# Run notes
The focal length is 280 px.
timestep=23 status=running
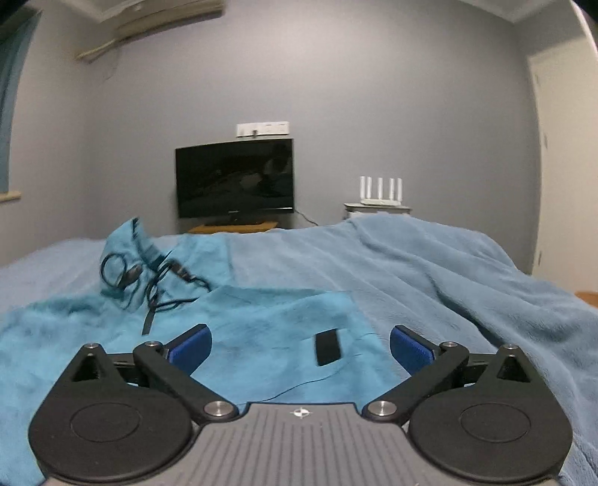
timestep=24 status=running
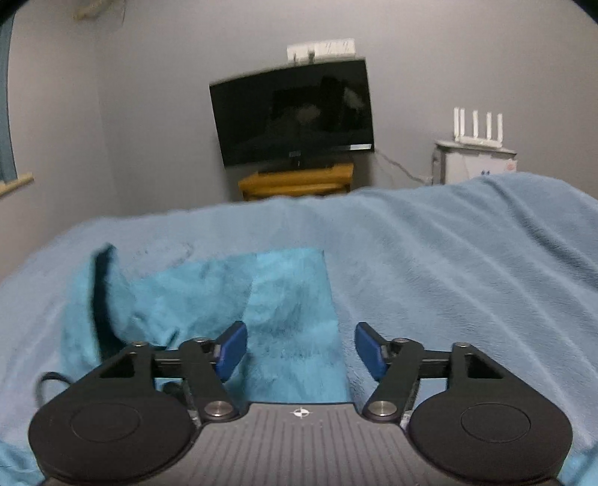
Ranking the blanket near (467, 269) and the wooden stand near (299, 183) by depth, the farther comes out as the wooden stand.
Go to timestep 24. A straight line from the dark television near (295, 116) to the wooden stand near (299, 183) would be 42 centimetres long.
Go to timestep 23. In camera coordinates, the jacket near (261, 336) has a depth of 34 centimetres.
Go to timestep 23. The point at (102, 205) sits 189 centimetres from the camera.
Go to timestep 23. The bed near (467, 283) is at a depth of 41 centimetres.
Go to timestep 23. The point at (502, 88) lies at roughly 166 centimetres from the camera.
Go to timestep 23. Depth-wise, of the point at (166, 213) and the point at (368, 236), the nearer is the point at (368, 236).
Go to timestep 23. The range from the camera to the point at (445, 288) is 42 centimetres.
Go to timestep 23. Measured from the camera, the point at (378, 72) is 170 centimetres away.
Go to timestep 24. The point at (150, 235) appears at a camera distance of 50 centimetres.
